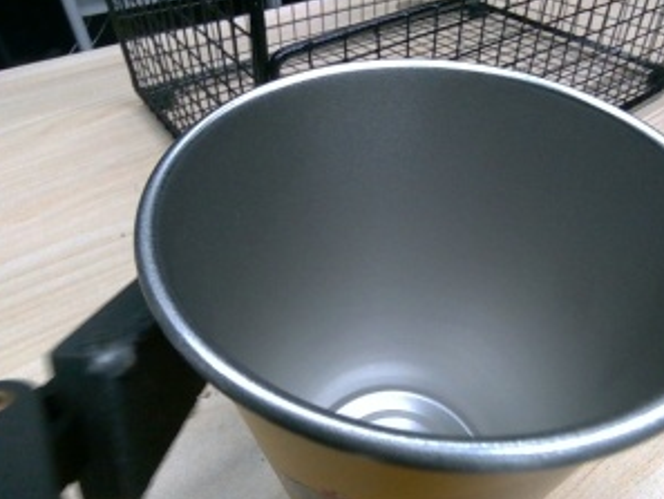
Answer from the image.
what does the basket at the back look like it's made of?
it looks like it's made of black metal wire.
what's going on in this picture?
an empty metal cup sits on a light wooden surface, with a black wire mesh basket behind it and part of a dark gripper at the left.
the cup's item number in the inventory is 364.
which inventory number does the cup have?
the cup's inventory number is 364.
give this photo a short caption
empty metal cup near a wire basket
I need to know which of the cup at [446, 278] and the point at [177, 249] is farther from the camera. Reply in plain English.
The cup at [446, 278] lies farther out.
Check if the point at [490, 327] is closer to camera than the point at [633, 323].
No
